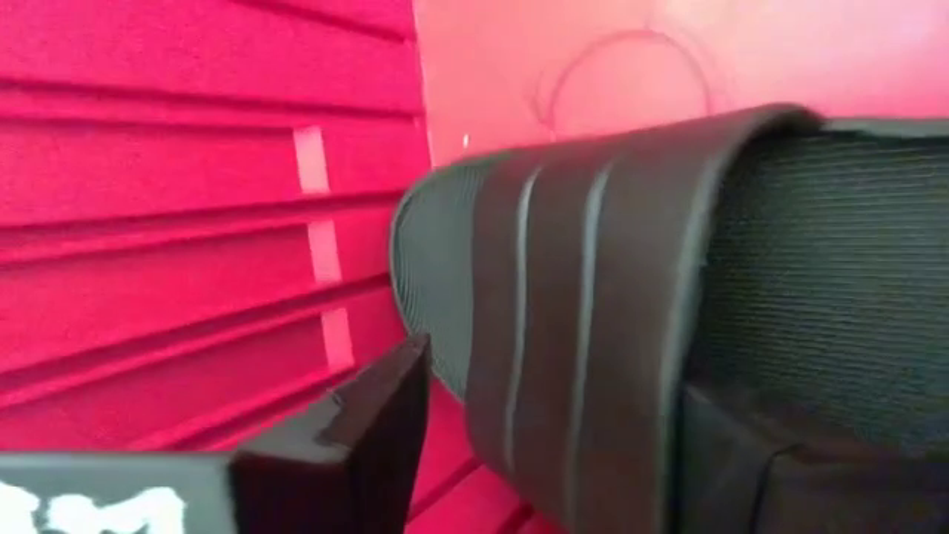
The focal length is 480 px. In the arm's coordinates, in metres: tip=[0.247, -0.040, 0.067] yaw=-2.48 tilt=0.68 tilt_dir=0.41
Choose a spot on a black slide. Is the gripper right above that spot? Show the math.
Black slide: pixel (595, 297)
Where the gripper would land: (533, 349)
Gap right in the image ≈ 0.017 m
Gap up in the image ≈ 0.016 m
Image right, in the arm's axes = (cos(yaw), sin(yaw)) = (cos(-2.48), sin(-2.48)) = (-0.789, -0.614)
Image up, in the arm's axes = (-sin(yaw), cos(yaw)) = (0.614, -0.789)
Move = gap right · image right + gap up · image up = 0.017 · (-0.789, -0.614) + 0.016 · (0.614, -0.789) = (-0.004, -0.023) m
New position = tip + move = (0.247, -0.040) + (-0.004, -0.023) = (0.243, -0.063) m
Length of the move = √((-0.004)² + (-0.023)²) = 0.023 m
Lined up (within 0.02 m)? 0.023 ≥ 0.02, so no
